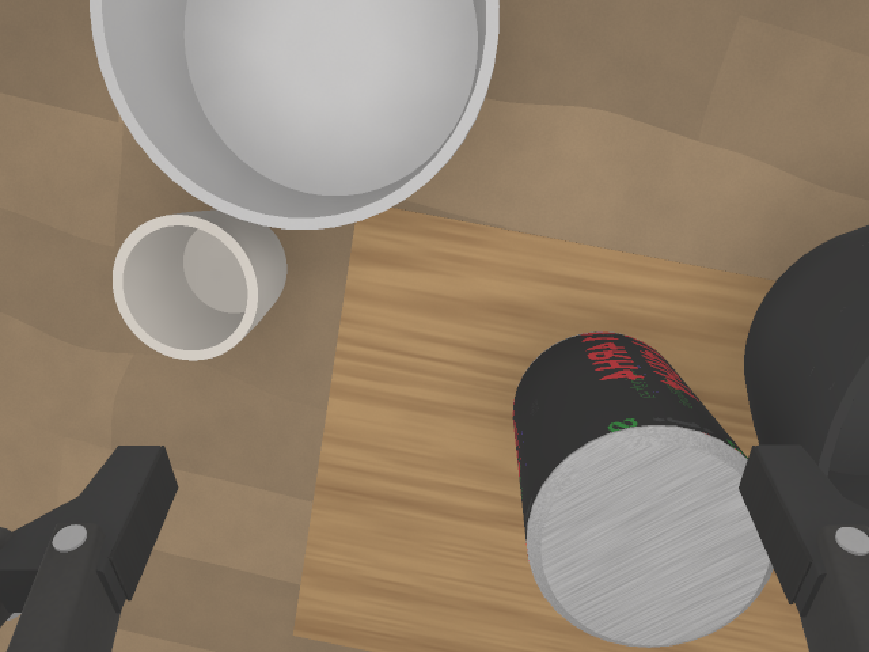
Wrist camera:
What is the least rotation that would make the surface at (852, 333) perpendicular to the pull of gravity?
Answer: 86°
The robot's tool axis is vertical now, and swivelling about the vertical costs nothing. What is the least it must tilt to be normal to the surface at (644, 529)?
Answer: 0°
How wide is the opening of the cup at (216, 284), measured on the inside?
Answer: 4.7 centimeters
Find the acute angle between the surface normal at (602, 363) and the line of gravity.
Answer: 90°
